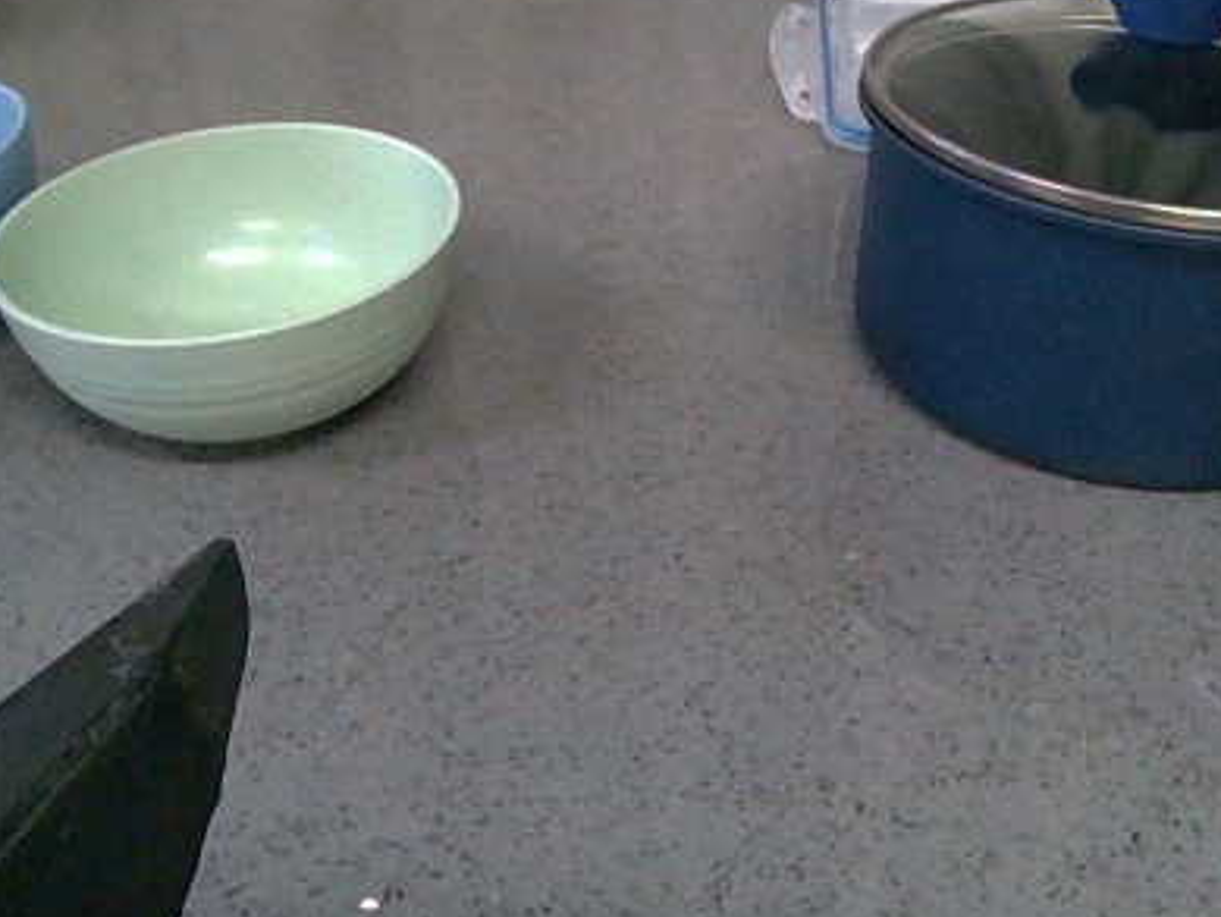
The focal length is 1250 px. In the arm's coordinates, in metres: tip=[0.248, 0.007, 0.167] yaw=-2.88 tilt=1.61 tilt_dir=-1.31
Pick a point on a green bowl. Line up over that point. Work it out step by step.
Green bowl: at (230, 281)
Where the gripper would land: below the picture
Error right in the picture ~ -0.149 m
Error up in the picture ~ 0.299 m
Picture right, in the arm's axes = (cos(yaw), sin(yaw)) = (cos(-2.88), sin(-2.88)) = (-0.966, -0.259)
Picture up, in the arm's axes = (-sin(yaw), cos(yaw)) = (0.259, -0.966)
Move = error right * picture right + error up * picture up = -0.149 * (-0.966, -0.259) + 0.299 * (0.259, -0.966) = (0.221, -0.250) m
New position = tip + move = (0.248, 0.007) + (0.221, -0.250) = (0.469, -0.243) m
Length of the move = sqrt(0.221**2 + (-0.250)**2) = 0.334 m
Already lined up (within 0.02 m)? 0.334 >= 0.02, so no
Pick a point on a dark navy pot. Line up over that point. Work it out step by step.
Dark navy pot: at (1150, 265)
Where the gripper would land: below the picture
Error right in the picture ~ 0.117 m
Error up in the picture ~ 0.197 m
Picture right, in the arm's axes = (cos(yaw), sin(yaw)) = (cos(-2.88), sin(-2.88)) = (-0.966, -0.259)
Picture up, in the arm's axes = (-sin(yaw), cos(yaw)) = (0.259, -0.966)
Move = error right * picture right + error up * picture up = 0.117 * (-0.966, -0.259) + 0.197 * (0.259, -0.966) = (-0.062, -0.221) m
New position = tip + move = (0.248, 0.007) + (-0.062, -0.221) = (0.186, -0.214) m
Length of the move = sqrt((-0.062)**2 + (-0.221)**2) = 0.230 m
Already lined up (within 0.02 m)? 0.230 >= 0.02, so no
